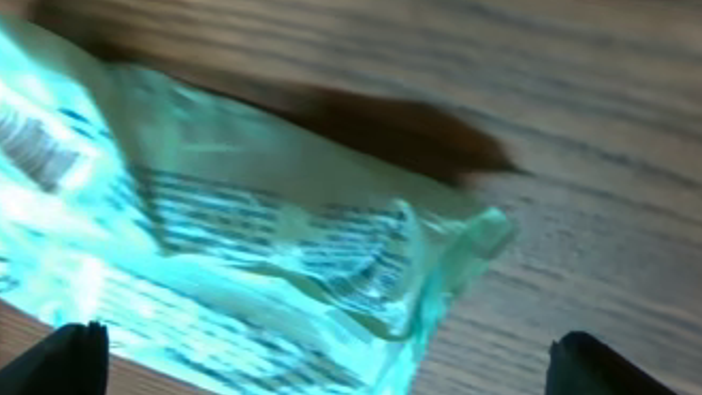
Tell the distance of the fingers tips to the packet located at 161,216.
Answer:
0.061 meters
